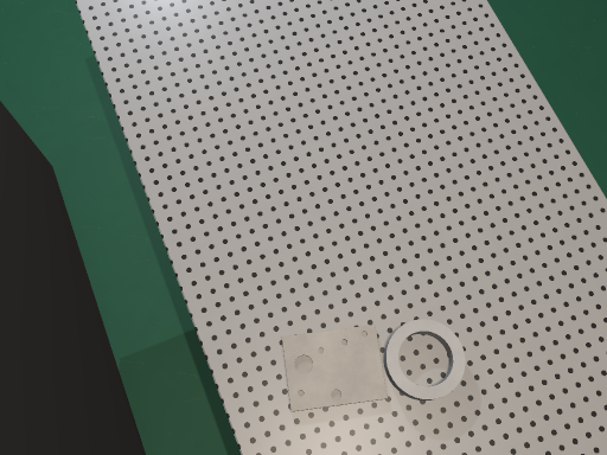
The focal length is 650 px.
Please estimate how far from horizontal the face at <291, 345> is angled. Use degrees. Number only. 0
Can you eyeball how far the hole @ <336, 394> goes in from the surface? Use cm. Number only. 0.4
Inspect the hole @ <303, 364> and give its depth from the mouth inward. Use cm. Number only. 0.4
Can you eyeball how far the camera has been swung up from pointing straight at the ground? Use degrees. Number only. 19
